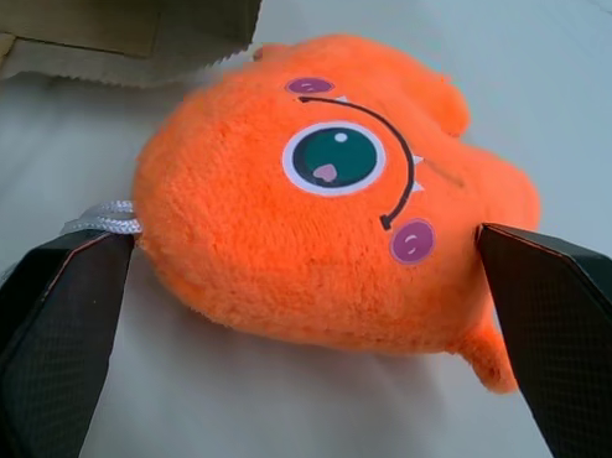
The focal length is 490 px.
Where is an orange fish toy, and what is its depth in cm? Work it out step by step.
Position in the image: (320, 214)
Endpoints: (146, 147), (477, 226)
Size in pixels = sqrt((477 - 146)**2 + (226 - 147)**2) = 340 px
Real size ~ 7.2 cm
Depth = focal length * real size / size in pixels = 490 * 7.2 / 340 = 10.4 cm
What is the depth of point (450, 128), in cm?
14.4
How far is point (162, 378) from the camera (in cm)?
11.2
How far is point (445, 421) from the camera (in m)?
0.121
